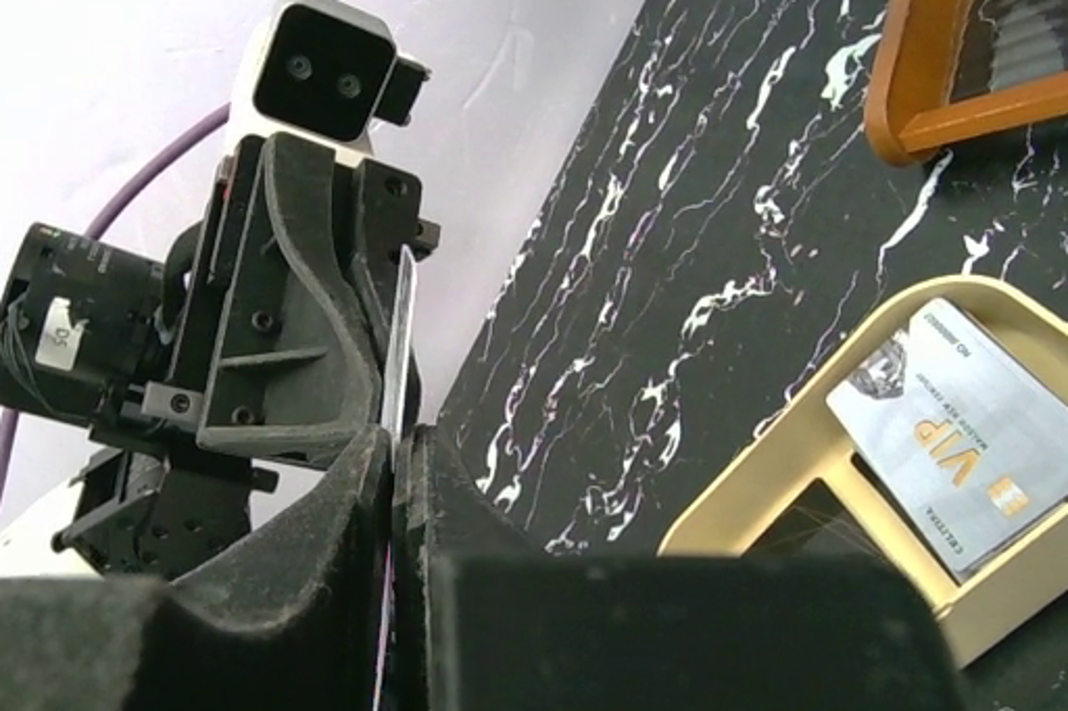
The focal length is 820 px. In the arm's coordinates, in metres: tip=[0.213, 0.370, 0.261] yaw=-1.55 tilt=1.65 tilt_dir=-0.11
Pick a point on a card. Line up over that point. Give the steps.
Card: pixel (962, 432)
Spot straight below the gripper: right of the image
Offset right in the image ≈ 0.022 m (measured in the arm's xy plane; from this camera angle, the point appears left of the landing spot)
Offset up in the image ≈ 0.077 m
Image right, in the arm's axes = (cos(yaw), sin(yaw)) = (cos(-1.55), sin(-1.55)) = (0.021, -1.000)
Image up, in the arm's axes = (-sin(yaw), cos(yaw)) = (1.000, 0.021)
Move = offset right × image right + offset up × image up = 0.022 × (0.021, -1.000) + 0.077 × (1.000, 0.021) = (0.077, -0.020) m
Target = tip + move = (0.213, 0.370) + (0.077, -0.020) = (0.290, 0.350) m
Distance to move = √(0.077² + (-0.020)²) = 0.080 m
Lined up before the move (within 0.02 m)? 0.080 ≥ 0.02, so no
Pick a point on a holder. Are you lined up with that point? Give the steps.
Holder: pixel (777, 474)
Spot straight below the gripper: right of the image
Offset right in the image ≈ -0.054 m
Offset up in the image ≈ 0.121 m
Image right, in the arm's axes = (cos(yaw), sin(yaw)) = (cos(-1.55), sin(-1.55)) = (0.021, -1.000)
Image up, in the arm's axes = (-sin(yaw), cos(yaw)) = (1.000, 0.021)
Move = offset right × image right + offset up × image up = -0.054 × (0.021, -1.000) + 0.121 × (1.000, 0.021) = (0.120, 0.057) m
Target = tip + move = (0.213, 0.370) + (0.120, 0.057) = (0.333, 0.427) m
Distance to move = √(0.120² + 0.057²) = 0.133 m
Lined up (within 0.02 m)? 0.133 ≥ 0.02, so no
